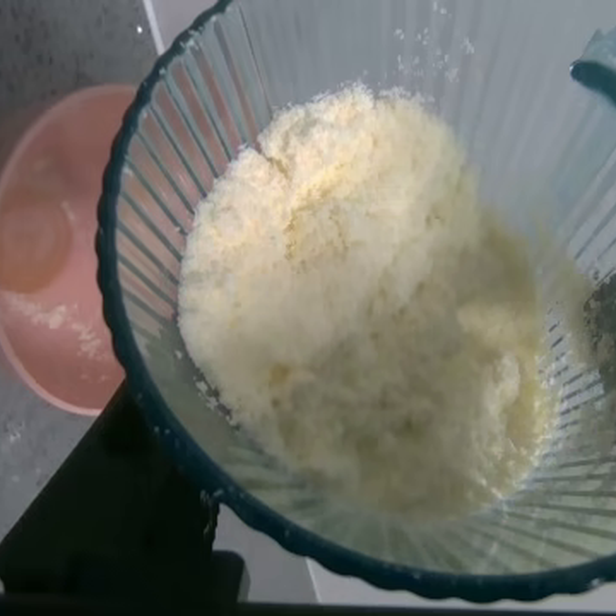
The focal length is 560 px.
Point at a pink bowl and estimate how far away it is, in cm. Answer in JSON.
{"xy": [41, 221], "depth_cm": 28.0}
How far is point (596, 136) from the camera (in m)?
0.107
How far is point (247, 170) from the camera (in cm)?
10.4
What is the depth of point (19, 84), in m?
0.262
